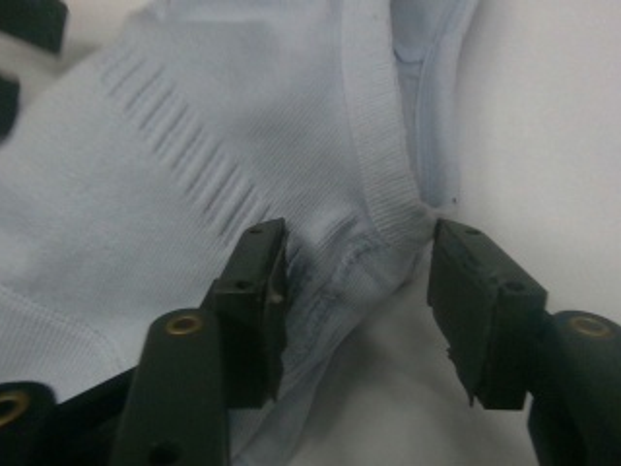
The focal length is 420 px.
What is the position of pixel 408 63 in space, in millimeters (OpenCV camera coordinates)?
(39, -67, 165)

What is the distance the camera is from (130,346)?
0.405 ft

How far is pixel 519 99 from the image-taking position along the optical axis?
16.7 centimetres

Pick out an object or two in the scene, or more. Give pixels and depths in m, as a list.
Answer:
- garment (383, 208): 0.114 m

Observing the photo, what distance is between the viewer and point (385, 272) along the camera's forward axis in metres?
0.12

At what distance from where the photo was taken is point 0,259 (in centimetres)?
13.7

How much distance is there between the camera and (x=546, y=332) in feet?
0.23

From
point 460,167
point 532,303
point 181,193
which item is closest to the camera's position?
point 532,303

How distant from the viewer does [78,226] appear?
0.454 ft

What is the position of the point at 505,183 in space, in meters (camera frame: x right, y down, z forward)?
(0.071, -0.018, 0.152)

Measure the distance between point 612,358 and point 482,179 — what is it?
0.10 metres

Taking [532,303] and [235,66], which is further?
[235,66]

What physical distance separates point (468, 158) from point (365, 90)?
56 millimetres

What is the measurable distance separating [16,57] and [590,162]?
0.897 ft

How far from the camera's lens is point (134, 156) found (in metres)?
0.14

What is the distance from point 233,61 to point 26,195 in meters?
0.09

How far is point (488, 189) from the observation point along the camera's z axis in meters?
0.15
